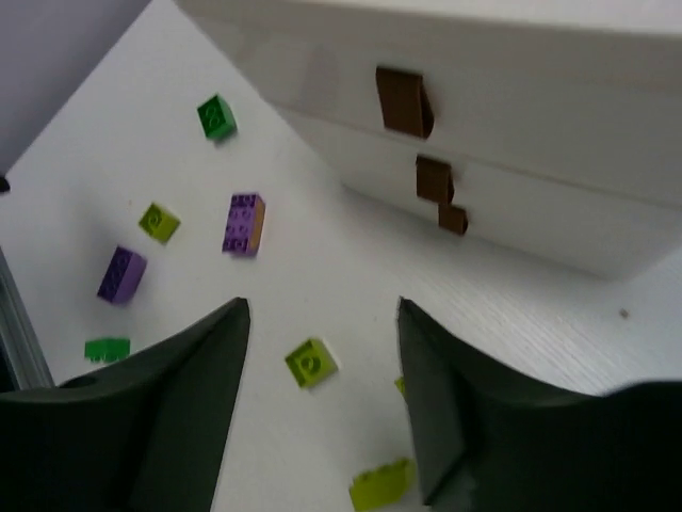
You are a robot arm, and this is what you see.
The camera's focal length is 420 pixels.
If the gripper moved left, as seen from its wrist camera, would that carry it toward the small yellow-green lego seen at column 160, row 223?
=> yes
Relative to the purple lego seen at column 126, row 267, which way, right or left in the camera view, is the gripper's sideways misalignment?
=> right
